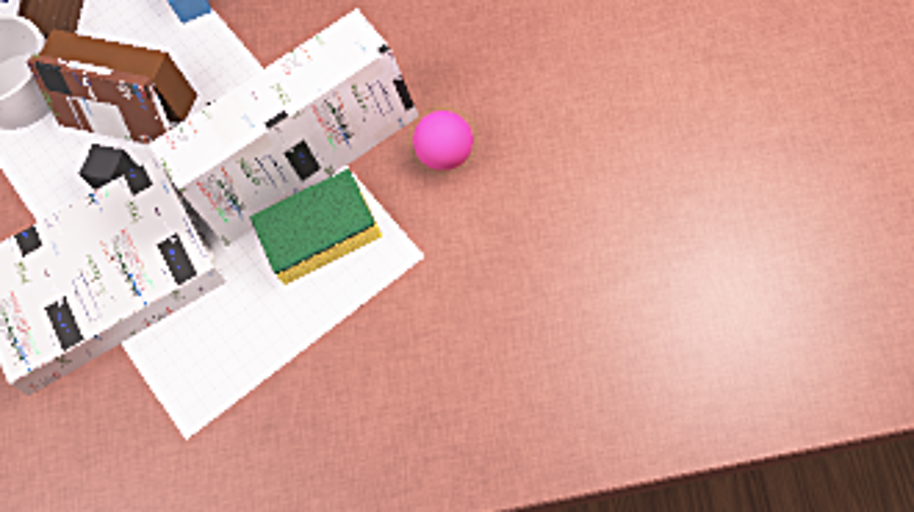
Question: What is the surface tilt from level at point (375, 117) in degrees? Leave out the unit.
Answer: 90

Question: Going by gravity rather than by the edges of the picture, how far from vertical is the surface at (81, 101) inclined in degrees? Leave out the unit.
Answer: 14

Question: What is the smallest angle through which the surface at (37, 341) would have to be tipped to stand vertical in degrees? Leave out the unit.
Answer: 90

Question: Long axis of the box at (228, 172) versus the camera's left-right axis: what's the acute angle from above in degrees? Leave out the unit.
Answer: 34

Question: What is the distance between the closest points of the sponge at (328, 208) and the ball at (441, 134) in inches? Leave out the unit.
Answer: 2.5

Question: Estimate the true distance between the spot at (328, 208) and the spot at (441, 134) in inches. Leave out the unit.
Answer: 5.0

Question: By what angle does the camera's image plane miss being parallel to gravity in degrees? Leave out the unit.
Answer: 63

